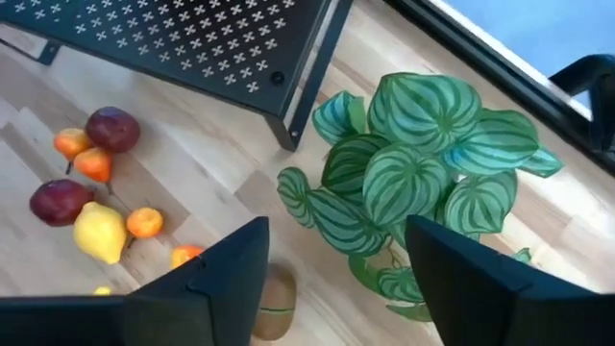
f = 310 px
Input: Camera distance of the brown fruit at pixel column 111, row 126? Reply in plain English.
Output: It's 12 inches away.
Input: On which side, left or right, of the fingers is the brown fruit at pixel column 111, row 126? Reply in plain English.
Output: Left, that's it.
